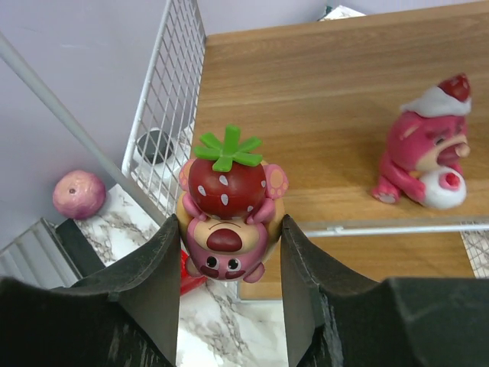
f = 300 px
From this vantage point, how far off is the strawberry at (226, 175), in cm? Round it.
~11 centimetres.

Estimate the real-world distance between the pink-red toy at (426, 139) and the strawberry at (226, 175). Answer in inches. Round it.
~4 inches.

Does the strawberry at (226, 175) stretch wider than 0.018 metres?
Yes.

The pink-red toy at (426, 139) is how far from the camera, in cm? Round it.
~13 centimetres.

